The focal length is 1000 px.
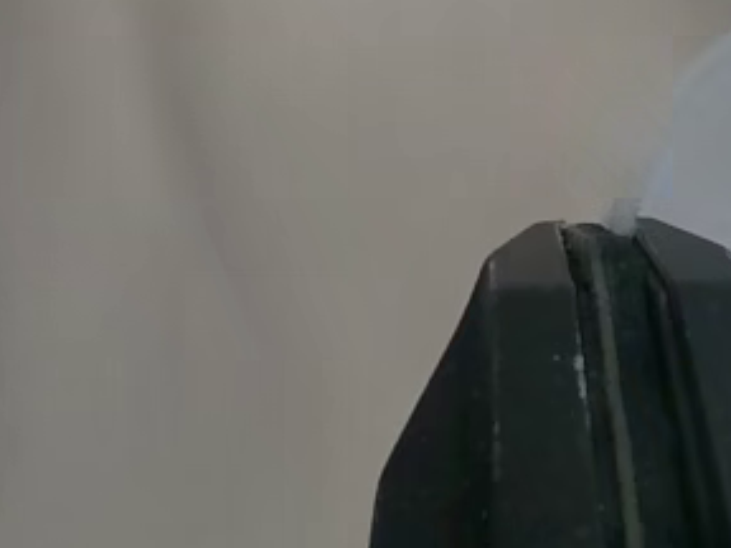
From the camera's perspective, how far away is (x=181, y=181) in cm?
17.4

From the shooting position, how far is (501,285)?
7.4cm

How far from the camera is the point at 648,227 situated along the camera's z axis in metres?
0.09

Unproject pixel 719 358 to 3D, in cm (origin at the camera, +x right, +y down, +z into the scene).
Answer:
(2.3, 0.6, 6.4)

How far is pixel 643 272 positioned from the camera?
0.08 m

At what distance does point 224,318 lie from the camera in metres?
0.17

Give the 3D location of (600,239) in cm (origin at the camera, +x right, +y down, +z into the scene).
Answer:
(2.0, -0.3, 8.1)

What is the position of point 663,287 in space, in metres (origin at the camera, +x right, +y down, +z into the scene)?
(0.022, 0.001, 0.072)

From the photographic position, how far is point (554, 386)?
0.213 ft

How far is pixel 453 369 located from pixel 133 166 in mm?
115

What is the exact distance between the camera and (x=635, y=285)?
2.96 inches

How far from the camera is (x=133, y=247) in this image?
17.3cm

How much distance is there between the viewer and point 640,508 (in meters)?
0.06
